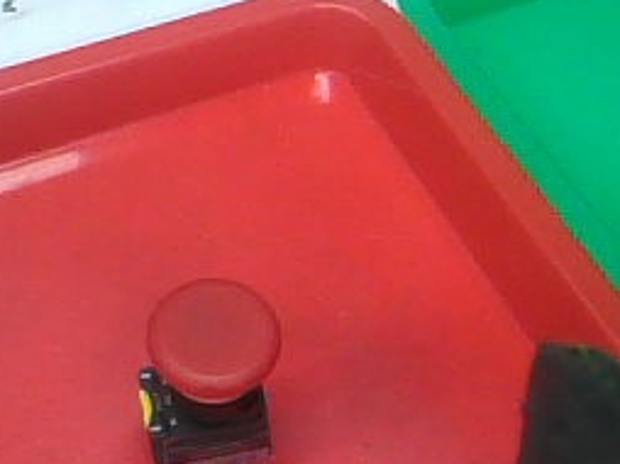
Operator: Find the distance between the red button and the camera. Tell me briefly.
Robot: In this image, the depth of the red button is roughly 0.339 m.
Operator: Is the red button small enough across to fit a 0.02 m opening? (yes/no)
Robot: No
